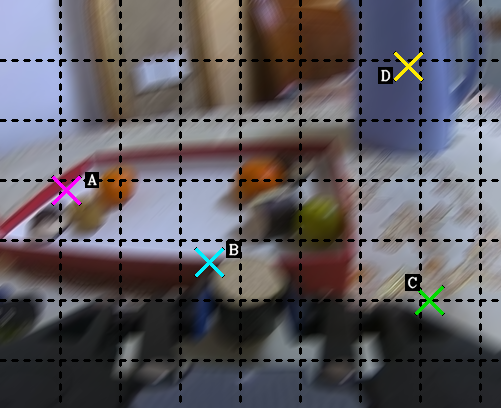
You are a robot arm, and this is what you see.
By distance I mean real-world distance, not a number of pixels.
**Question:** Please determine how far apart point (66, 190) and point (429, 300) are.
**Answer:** 390mm

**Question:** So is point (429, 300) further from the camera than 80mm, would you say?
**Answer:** Yes

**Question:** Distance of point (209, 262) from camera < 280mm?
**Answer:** Yes

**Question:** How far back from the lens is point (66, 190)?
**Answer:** 343mm

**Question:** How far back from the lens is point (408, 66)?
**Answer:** 320mm

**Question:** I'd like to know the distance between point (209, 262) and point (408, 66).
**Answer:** 325mm

